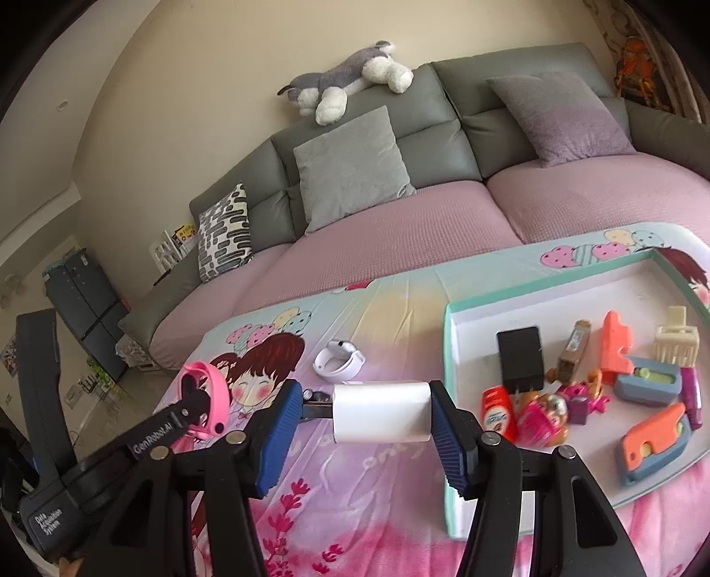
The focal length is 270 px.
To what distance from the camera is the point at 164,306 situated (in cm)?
118.5

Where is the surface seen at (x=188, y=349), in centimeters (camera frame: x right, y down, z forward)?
(-64.5, 13.6, 87.9)

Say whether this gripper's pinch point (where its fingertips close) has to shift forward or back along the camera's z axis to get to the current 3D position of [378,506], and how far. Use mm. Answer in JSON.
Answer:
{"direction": "forward", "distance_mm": 50}

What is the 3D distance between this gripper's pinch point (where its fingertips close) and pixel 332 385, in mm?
191

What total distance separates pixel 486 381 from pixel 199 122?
1.897 meters

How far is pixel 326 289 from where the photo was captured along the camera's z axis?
537mm

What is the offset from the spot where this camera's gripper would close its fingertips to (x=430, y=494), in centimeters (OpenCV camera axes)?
(5.3, 10.2, 4.1)

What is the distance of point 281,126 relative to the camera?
112.7 centimetres

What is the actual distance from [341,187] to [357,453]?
79.8 cm

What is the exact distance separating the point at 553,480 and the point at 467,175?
3.138 ft

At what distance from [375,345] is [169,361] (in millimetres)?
1135

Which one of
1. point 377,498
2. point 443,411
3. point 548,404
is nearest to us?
point 443,411

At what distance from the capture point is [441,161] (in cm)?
78.9

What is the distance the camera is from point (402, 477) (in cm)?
19.3

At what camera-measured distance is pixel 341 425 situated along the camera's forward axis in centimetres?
10.0

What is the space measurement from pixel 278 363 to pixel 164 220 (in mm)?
2079

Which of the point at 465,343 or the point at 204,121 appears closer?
the point at 465,343

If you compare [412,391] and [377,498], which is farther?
[377,498]

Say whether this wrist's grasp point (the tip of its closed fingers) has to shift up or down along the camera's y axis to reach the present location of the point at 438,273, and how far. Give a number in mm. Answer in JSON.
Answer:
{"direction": "up", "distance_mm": 96}

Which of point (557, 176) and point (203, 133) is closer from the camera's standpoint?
point (557, 176)

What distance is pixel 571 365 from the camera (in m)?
0.144

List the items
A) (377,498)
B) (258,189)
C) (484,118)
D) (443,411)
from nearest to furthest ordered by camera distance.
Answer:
(443,411) < (377,498) < (484,118) < (258,189)

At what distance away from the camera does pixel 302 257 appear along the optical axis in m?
0.738

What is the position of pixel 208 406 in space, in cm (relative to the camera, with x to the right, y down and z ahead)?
(-11.3, 6.9, 17.3)

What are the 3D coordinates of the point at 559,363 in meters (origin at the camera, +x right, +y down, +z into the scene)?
(0.142, 0.036, 0.154)

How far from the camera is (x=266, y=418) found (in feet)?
0.280

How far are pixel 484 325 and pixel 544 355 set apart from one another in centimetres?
7.7
